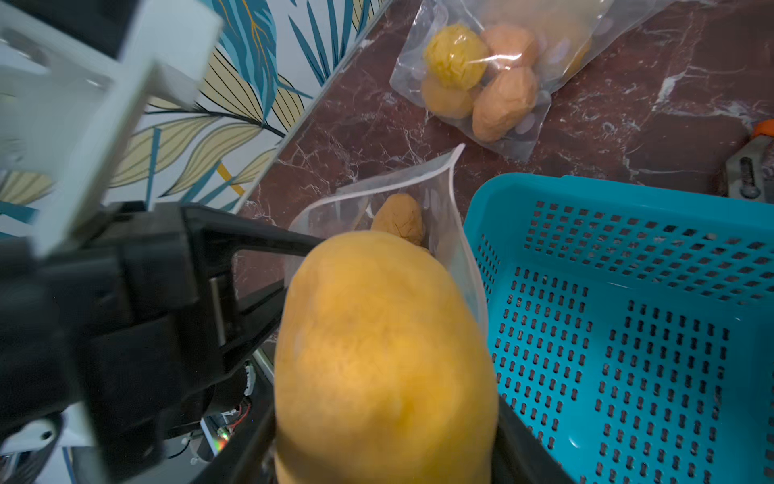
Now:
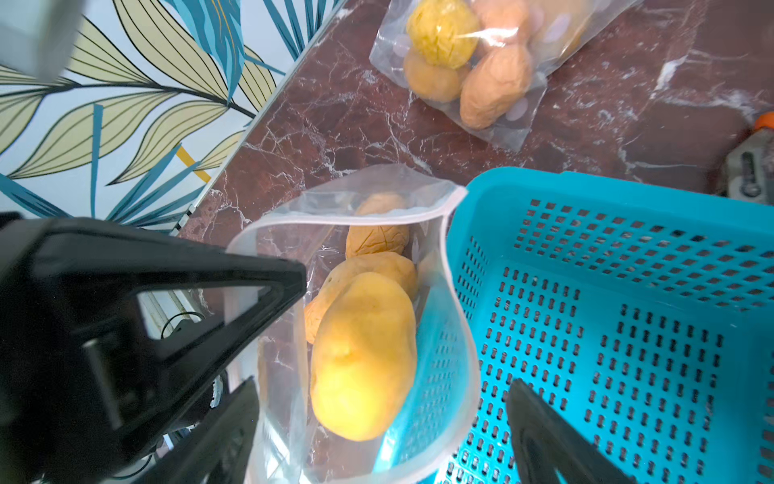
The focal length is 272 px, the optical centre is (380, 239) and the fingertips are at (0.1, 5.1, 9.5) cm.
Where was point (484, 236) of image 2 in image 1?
[495, 236]
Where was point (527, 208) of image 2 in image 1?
[534, 209]
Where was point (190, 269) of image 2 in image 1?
[269, 237]
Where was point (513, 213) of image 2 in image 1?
[521, 214]
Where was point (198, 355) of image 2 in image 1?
[265, 309]
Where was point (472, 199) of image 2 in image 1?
[482, 200]
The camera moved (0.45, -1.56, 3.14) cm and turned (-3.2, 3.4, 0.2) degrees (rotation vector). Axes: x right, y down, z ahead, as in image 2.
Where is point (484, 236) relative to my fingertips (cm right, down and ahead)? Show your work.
Match in image 1: (495, 236)
Lens distortion: small
With the camera's turn undone = (495, 236) rotated by (3.2, -3.4, -0.2) degrees = (477, 221)
Parallax in y = 221 - 236 = -15 px
Pixels from centre = 221 - 239 = -18 px
Depth = (focal length * move down - pixels from centre * move ahead) / parallax = (272 * (-1.56) - (-18) * 3.14) / (-15) = (-424.32 - (-56.52)) / (-15) = -367.8 / (-15) = 24.5 cm
Right of the camera = (x - centre x) * depth / focal length = (484 - 380) * 24.5 / 272 = 9.4 cm
Down from the camera = (y - centre y) * depth / focal length = (236 - 239) * 24.5 / 272 = -0.3 cm
Offset = (right, down, depth) - fingertips = (9.4, -0.3, 24.5) - (0.1, 5.1, 9.5) = (9.3, -5.4, 15.0) cm
If I closed now, would that point be between the fingertips? no
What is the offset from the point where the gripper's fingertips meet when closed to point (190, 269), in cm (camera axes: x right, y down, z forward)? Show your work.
Match in image 1: (269, 237)
Lens distortion: small
With the camera's turn undone = (269, 237) rotated by (3.2, -3.4, -0.2) degrees = (249, 222)
Parallax in x = 249 - 190 = 59 px
Pixels from centre = 249 - 380 = -131 px
Depth = (focal length * move right - pixels from centre * move ahead) / parallax = (272 * 0.45 - (-131) * 3.14) / 59 = (122.4 - (-411.34)) / 59 = 533.74 / 59 = 9.0 cm
Right of the camera = (x - centre x) * depth / focal length = (190 - 380) * 9.0 / 272 = -6.3 cm
Down from the camera = (y - centre y) * depth / focal length = (269 - 239) * 9.0 / 272 = 1.0 cm
Offset = (right, down, depth) - fingertips = (-6.3, 1.0, 9.0) - (0.1, 5.1, 9.5) = (-6.4, -4.1, -0.5) cm
If I closed now, would that point be between the fingertips? no
